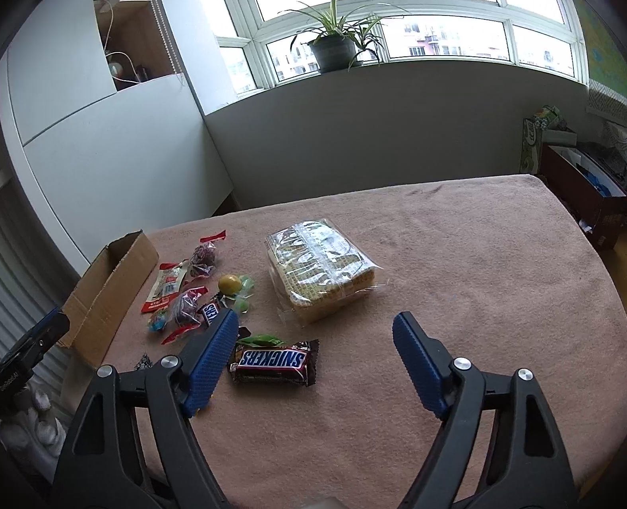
<question>Next: the spot at pixel (374,369) or the spot at pixel (424,223), which is closer to the camera?</question>
<answer>the spot at pixel (374,369)</answer>
<question>Camera distance of the spot at pixel (366,336)? Round it.</question>
<answer>approx. 8 inches</answer>
<question>Please tell me the depth of the spot at pixel (404,435) as seen from the camera. Round it.</question>
<answer>approx. 5 inches</answer>
<question>Under 10 inches from the camera, the spot at pixel (292,41)? Reply YES or NO.</question>
<answer>NO</answer>
<question>How far away does the spot at pixel (364,297) sit from the point where this was shot? Round it.</question>
<answer>approx. 9 inches</answer>
<question>Depth estimate for the spot at pixel (318,97), please. Round it.</question>
<answer>approx. 25 inches</answer>
